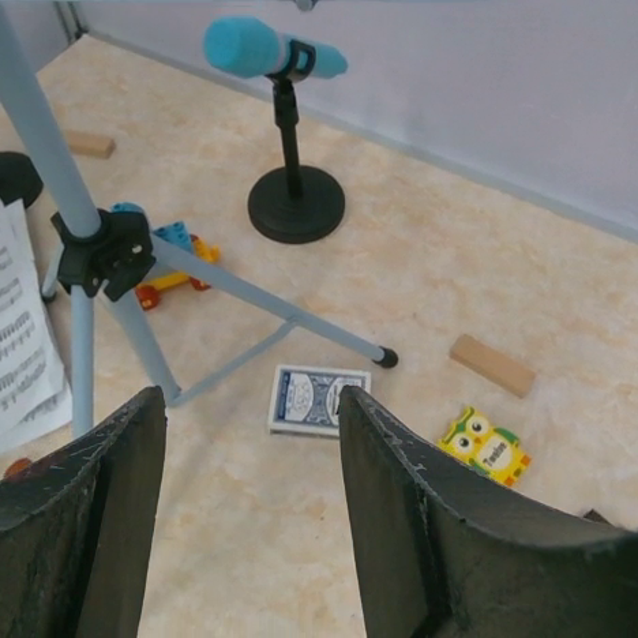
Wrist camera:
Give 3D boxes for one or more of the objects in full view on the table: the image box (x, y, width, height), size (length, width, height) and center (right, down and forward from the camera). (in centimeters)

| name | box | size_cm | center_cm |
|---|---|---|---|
| black round stand | [248, 166, 97, 78] | [10.7, 9.9, 1.8] | [-2.6, -13.0, 68.1] |

